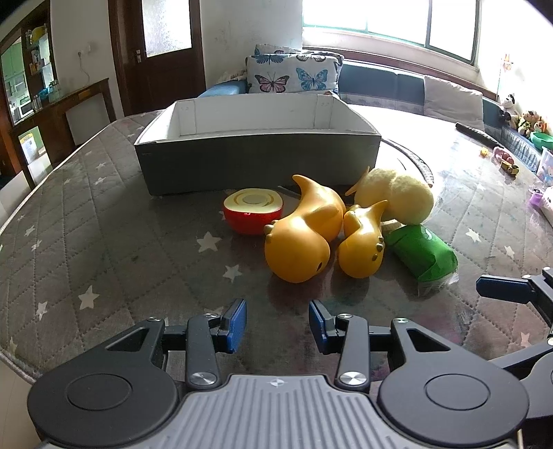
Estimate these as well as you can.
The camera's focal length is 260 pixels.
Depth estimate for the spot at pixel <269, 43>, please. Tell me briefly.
Its depth is about 1.50 meters.

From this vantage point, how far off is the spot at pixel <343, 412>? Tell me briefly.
0.05 meters, roughly.

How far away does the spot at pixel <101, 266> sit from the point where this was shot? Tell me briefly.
Depth: 0.20 meters.

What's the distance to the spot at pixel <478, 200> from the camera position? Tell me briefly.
Roughly 0.29 meters from the viewpoint.

